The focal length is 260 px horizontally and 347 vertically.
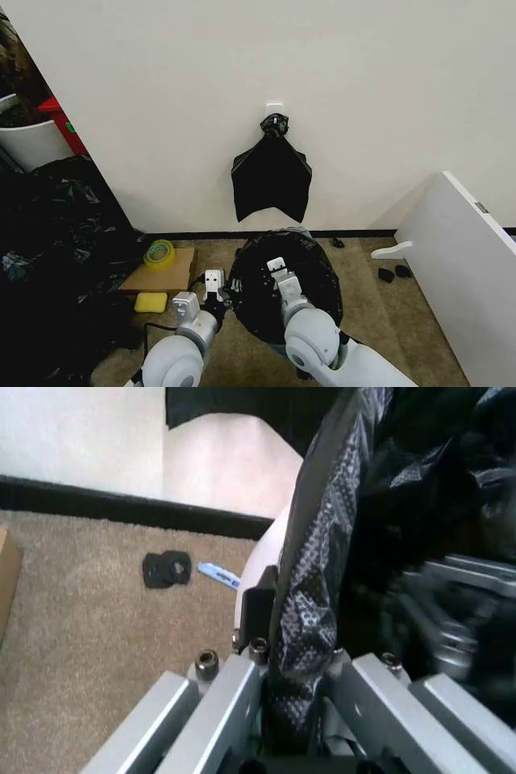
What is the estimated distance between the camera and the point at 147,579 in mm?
474

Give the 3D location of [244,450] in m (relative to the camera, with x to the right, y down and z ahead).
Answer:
(-0.024, -0.180, 0.475)

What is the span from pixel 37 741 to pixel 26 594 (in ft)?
0.551

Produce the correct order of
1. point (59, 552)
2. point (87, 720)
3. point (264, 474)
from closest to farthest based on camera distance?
point (87, 720)
point (59, 552)
point (264, 474)

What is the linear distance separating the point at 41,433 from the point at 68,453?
3.5 cm

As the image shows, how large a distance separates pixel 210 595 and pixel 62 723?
0.269 metres

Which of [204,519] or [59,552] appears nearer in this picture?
[59,552]

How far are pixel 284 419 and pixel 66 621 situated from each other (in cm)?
41.5

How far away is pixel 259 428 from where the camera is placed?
1.494 ft

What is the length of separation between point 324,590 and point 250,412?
40.0cm

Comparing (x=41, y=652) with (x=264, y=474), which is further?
(x=264, y=474)

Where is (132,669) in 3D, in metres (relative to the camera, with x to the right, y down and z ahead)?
(-0.193, 0.102, 0.400)

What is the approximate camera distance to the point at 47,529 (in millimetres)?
441

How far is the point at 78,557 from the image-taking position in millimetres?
442

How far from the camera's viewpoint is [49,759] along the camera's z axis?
31.8 centimetres

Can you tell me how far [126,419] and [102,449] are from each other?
6.1cm

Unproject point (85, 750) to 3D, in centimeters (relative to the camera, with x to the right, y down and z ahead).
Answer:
(-22.4, 16.4, 33.6)

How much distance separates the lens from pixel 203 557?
546mm

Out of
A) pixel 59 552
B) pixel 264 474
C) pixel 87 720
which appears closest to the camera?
pixel 87 720

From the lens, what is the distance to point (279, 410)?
41.6cm

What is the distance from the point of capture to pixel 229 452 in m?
0.472

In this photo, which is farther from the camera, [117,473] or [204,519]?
[204,519]

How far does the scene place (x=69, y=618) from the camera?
15.64 inches
